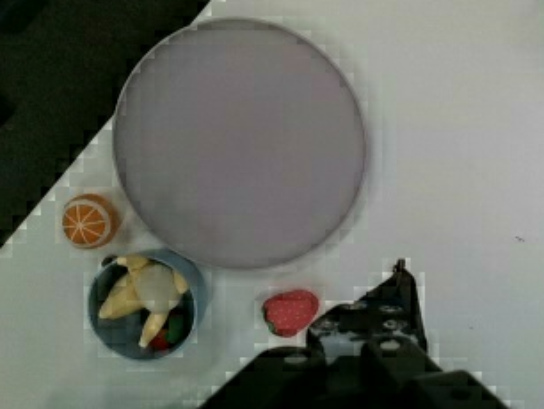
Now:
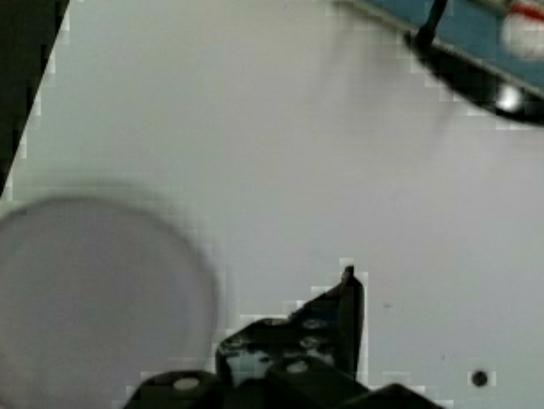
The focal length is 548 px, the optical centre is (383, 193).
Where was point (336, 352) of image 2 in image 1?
on the gripper
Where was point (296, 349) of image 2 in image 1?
on the gripper
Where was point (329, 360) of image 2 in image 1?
on the gripper
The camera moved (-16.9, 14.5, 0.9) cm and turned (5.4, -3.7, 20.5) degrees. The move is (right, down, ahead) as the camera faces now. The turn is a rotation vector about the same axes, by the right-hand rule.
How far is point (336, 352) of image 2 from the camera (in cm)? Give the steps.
Same point in image 1: it moves with the camera, so can't triangulate
Depth ≈ 11.1 cm
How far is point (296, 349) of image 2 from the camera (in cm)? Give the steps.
Same point in image 1: it moves with the camera, so can't triangulate
Depth ≈ 11.0 cm
